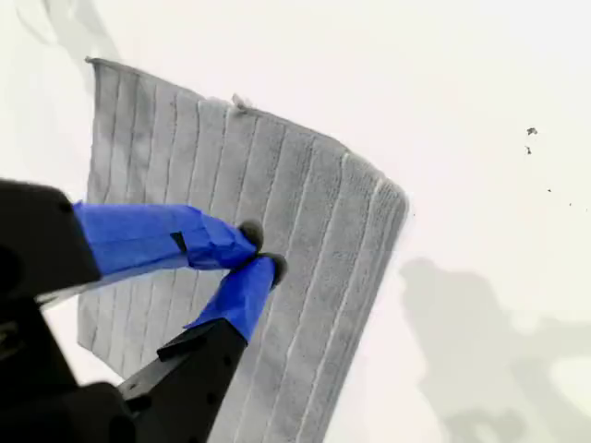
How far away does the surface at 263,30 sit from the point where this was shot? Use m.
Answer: Its depth is about 0.270 m.
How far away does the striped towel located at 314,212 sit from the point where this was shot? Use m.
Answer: Its depth is about 0.259 m.
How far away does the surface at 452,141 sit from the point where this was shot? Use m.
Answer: Its depth is about 0.210 m.
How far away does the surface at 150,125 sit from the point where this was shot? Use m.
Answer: Its depth is about 0.323 m.
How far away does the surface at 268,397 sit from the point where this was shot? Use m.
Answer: Its depth is about 0.304 m.
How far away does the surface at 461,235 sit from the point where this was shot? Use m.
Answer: Its depth is about 0.214 m.
